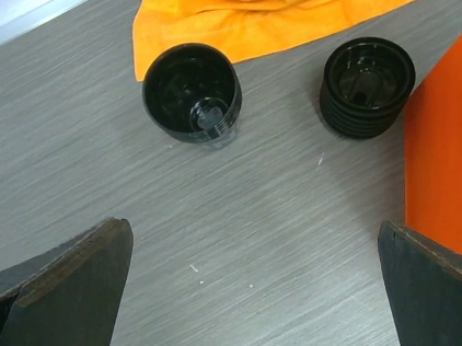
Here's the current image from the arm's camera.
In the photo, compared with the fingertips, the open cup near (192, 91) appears higher.
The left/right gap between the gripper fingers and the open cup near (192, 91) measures 7.1cm left.
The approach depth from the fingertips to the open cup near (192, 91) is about 28.4cm.
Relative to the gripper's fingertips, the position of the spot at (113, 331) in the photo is lower.
